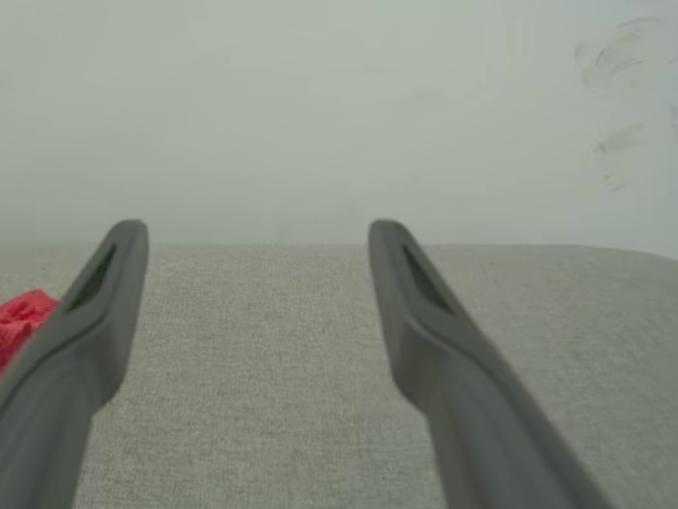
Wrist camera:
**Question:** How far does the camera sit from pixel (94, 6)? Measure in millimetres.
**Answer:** 500 mm

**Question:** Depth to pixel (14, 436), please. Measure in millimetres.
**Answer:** 64 mm

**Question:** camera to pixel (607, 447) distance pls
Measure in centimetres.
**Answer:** 28.4 cm

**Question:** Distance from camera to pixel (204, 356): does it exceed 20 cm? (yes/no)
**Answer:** yes

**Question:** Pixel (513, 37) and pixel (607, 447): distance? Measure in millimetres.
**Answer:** 411 mm

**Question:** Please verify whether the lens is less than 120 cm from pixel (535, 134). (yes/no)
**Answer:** yes

